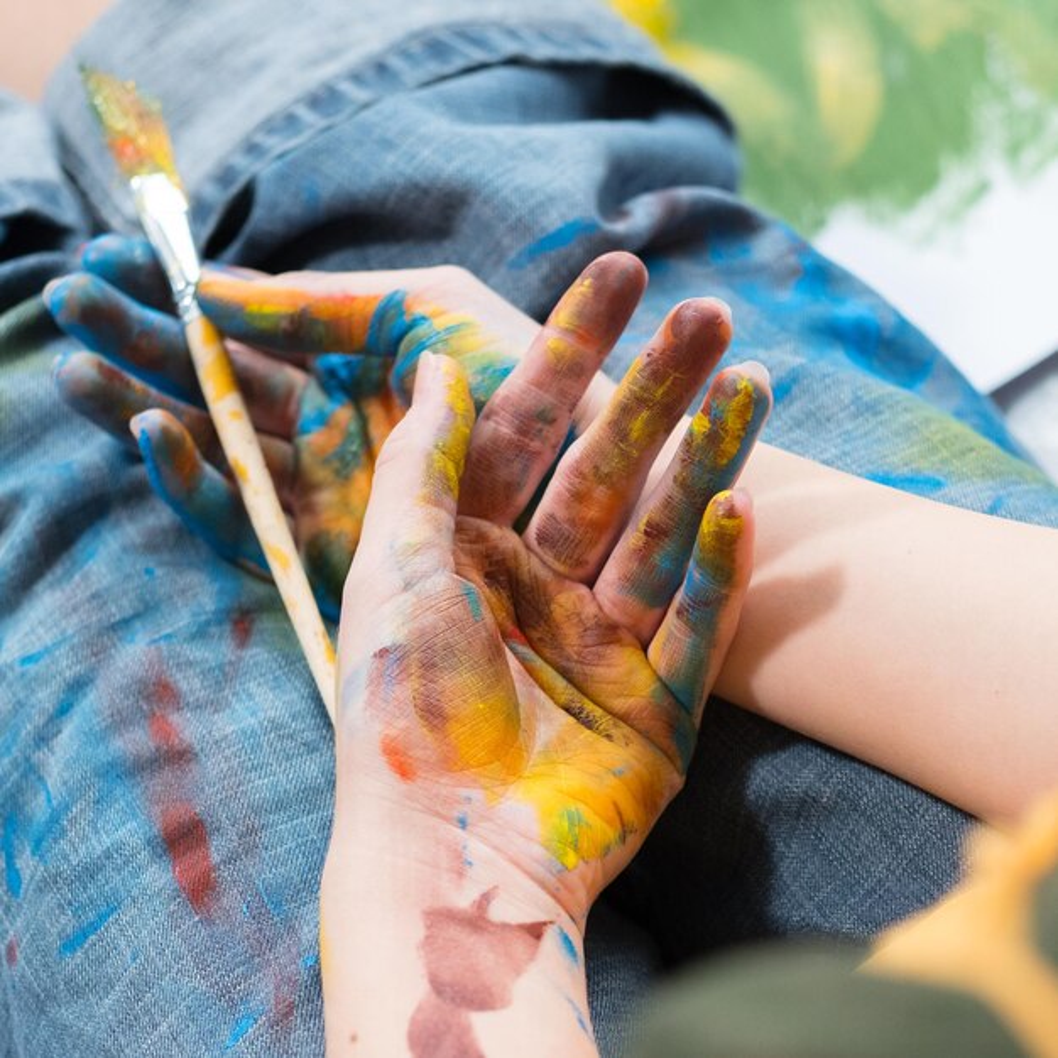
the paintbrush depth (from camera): 416mm
